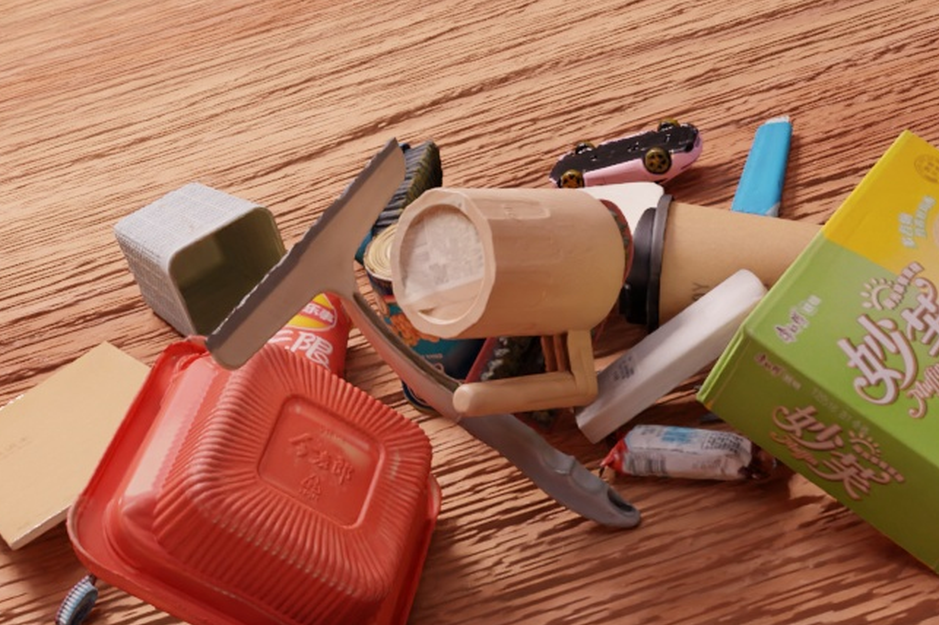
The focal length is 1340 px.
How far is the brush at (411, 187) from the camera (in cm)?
104.0
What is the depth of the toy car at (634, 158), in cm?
103.2
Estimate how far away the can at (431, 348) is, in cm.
85.9
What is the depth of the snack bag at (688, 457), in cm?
77.0
